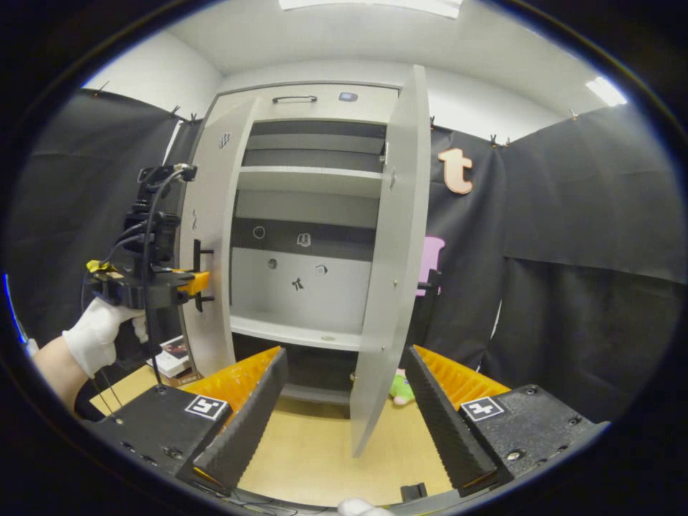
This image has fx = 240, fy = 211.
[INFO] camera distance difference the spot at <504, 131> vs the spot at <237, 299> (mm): 195
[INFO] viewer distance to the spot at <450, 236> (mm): 841
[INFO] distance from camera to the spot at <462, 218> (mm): 830
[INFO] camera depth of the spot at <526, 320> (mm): 782
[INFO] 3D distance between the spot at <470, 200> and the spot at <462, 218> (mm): 103
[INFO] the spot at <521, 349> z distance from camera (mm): 778
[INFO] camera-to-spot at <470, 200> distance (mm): 829
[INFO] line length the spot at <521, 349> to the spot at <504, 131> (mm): 1290
